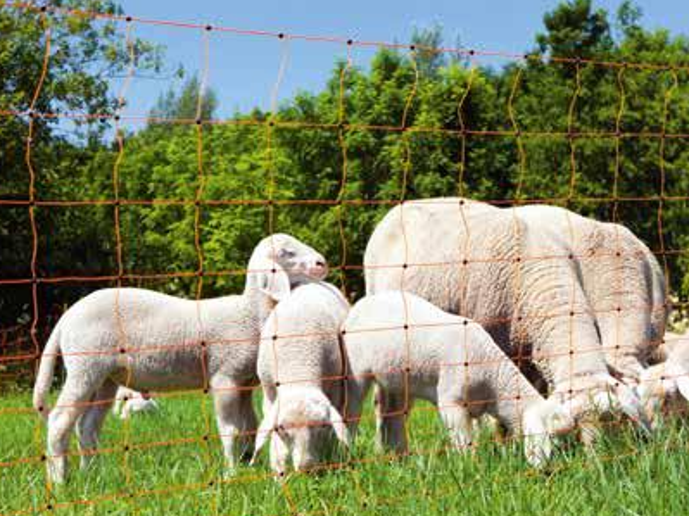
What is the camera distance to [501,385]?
662 centimetres

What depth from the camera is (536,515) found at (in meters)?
4.80

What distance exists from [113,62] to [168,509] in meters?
24.5

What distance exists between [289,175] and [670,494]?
24.9m

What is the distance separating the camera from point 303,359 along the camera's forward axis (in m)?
6.61

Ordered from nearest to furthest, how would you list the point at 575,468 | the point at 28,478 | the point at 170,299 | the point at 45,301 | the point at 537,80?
the point at 575,468
the point at 28,478
the point at 170,299
the point at 45,301
the point at 537,80

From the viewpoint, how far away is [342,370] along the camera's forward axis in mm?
6976

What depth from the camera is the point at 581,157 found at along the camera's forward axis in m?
27.6

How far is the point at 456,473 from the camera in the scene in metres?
5.50

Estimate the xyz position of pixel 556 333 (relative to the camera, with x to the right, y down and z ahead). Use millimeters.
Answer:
(1458, 521, 7617)

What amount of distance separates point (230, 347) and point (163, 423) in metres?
2.49

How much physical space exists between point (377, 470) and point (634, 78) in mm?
24681

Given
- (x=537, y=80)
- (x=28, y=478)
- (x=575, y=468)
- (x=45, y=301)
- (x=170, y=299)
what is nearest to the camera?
(x=575, y=468)

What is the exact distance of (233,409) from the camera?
24.3 feet

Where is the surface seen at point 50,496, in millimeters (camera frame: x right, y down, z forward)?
(-1442, 1173, 5568)

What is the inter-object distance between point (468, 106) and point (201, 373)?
2227cm

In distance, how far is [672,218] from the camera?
26367 millimetres

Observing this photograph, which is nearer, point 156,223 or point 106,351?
point 106,351

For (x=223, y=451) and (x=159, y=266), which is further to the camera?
(x=159, y=266)

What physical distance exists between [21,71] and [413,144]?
906 centimetres

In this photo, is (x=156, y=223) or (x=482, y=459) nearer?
(x=482, y=459)

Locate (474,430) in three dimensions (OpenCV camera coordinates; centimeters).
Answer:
(79, 105, 678)

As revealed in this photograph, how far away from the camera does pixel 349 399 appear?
7.14 metres
